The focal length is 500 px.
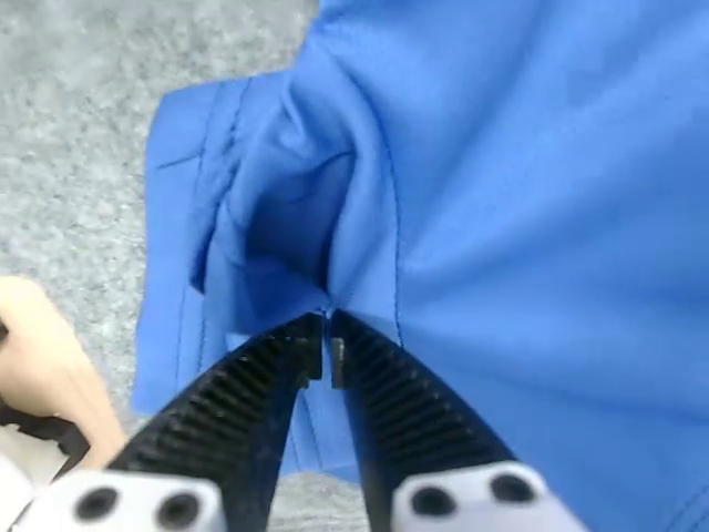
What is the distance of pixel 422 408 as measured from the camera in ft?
0.314

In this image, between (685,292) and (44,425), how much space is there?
0.194m

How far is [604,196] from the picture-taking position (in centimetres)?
10.3

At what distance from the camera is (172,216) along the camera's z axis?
12.0 centimetres

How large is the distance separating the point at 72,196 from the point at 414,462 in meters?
0.102

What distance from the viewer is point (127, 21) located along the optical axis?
10.2 cm

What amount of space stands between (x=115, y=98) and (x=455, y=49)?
0.073 meters

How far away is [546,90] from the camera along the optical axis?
96 millimetres

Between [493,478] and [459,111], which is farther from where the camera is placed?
[459,111]

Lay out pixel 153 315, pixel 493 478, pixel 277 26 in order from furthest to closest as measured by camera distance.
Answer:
pixel 153 315
pixel 277 26
pixel 493 478

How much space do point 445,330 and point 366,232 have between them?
0.105 feet

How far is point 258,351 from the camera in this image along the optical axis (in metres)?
0.112

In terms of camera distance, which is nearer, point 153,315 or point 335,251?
point 335,251

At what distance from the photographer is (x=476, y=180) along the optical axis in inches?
4.14

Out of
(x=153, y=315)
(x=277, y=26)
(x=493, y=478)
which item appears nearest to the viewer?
(x=493, y=478)

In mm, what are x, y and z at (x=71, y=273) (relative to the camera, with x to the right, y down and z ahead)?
(-75, 4, 137)

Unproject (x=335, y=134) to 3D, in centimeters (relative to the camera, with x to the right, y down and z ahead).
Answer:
(-0.3, -2.6, 10.3)

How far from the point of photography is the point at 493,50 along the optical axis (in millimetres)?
94

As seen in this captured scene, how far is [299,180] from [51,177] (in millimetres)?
64

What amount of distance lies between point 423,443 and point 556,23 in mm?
78

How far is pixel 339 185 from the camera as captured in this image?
0.110m

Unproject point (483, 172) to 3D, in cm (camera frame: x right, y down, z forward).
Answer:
(2.8, -1.8, 10.4)
